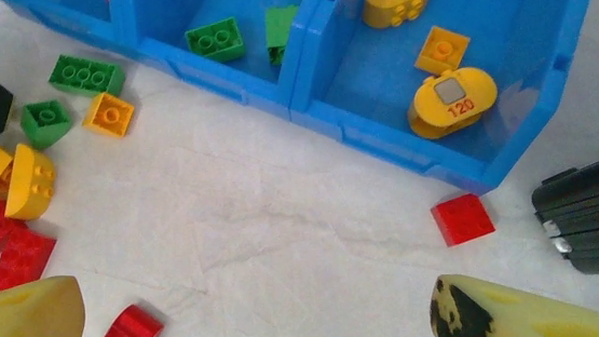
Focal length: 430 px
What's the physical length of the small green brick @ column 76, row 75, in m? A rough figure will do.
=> ~0.07 m.
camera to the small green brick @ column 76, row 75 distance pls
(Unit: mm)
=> ~402 mm.
